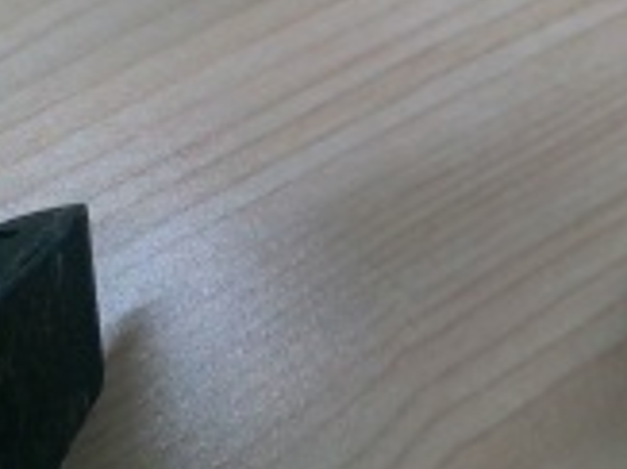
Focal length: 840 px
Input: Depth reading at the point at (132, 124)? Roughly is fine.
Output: ~12 cm
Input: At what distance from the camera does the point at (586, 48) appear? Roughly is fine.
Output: ~12 cm
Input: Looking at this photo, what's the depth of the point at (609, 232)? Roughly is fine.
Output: ~11 cm
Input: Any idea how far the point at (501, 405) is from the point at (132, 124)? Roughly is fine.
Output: ~6 cm
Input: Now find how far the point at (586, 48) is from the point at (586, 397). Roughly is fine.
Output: ~5 cm
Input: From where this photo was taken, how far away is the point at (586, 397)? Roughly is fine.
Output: ~10 cm
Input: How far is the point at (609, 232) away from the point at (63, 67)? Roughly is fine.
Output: ~8 cm
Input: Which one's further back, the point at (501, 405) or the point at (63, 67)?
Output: the point at (63, 67)
